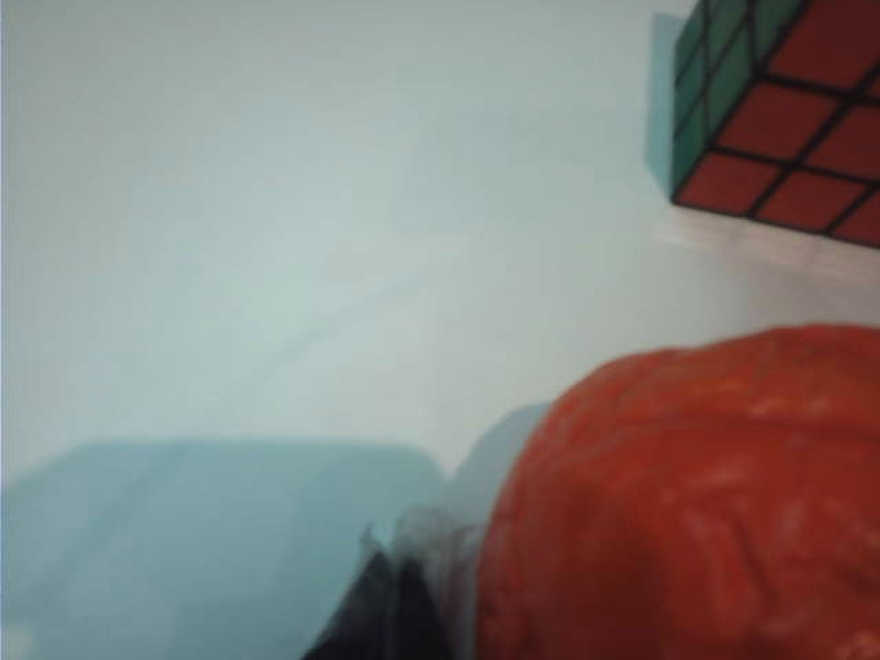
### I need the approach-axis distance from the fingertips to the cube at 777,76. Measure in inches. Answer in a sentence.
Along where the gripper points, the separation between its tips and the cube at 777,76 is 2.3 in.

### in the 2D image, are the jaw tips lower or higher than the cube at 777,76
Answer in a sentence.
In the 2D image, the jaw tips appear lower than the cube at 777,76.

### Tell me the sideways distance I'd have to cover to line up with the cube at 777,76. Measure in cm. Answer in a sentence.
The left-right offset of the cube at 777,76 with respect to the end effector is 6.9 cm right.

